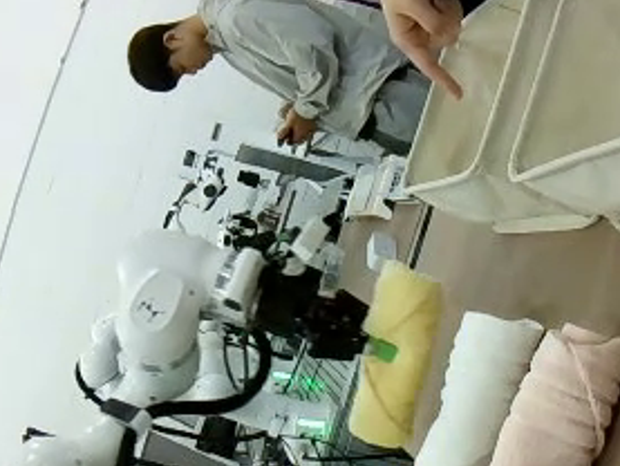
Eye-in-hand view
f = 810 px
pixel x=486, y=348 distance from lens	77.2 centimeters
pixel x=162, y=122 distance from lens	540.2 centimeters
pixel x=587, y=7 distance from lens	70.2 centimeters
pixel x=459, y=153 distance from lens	98.0 centimeters
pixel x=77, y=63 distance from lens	523.6 centimeters
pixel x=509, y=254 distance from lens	94.5 centimeters
